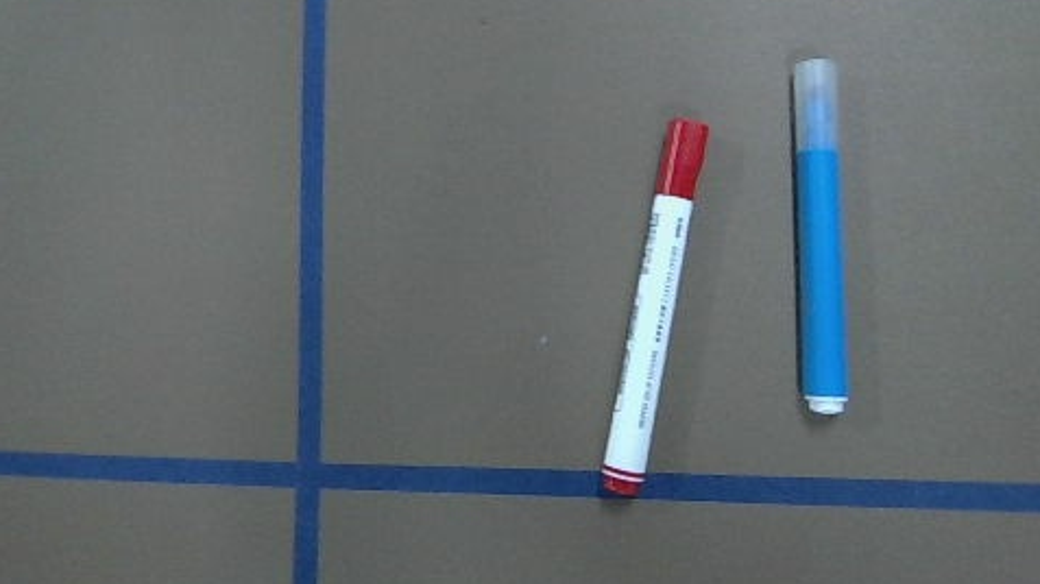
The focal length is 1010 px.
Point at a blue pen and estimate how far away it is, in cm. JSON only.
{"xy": [814, 77], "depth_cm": 39.0}
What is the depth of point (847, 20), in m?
0.40
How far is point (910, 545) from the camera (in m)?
0.37
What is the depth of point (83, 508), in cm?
41.7
